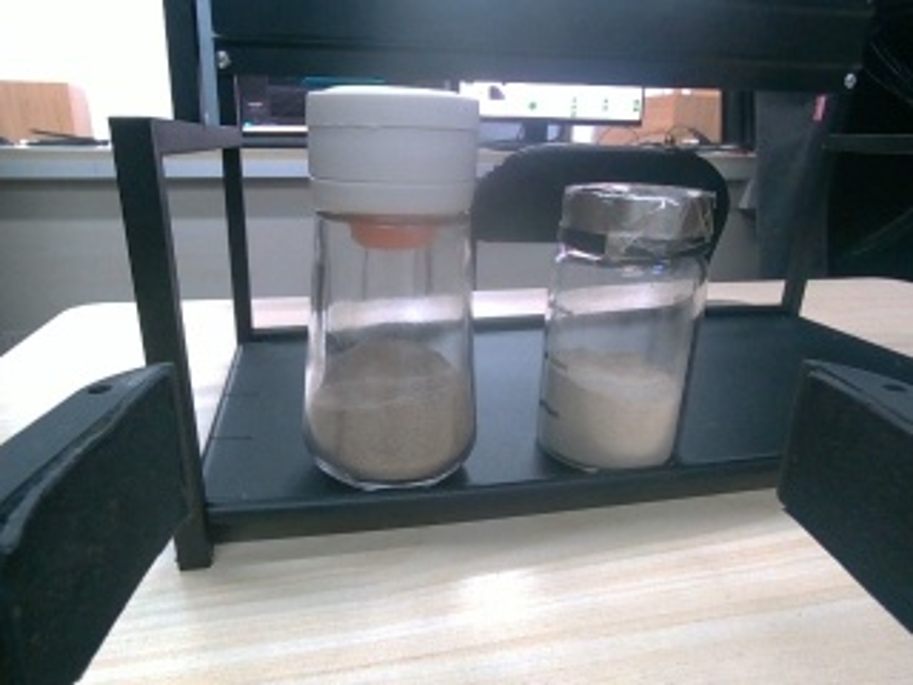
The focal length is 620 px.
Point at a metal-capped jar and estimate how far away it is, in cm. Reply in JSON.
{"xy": [623, 326], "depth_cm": 27.0}
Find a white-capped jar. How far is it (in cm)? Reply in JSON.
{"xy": [389, 295], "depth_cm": 23.5}
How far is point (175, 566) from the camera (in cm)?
24.3
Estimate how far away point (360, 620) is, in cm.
21.7
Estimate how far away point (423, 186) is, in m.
0.219
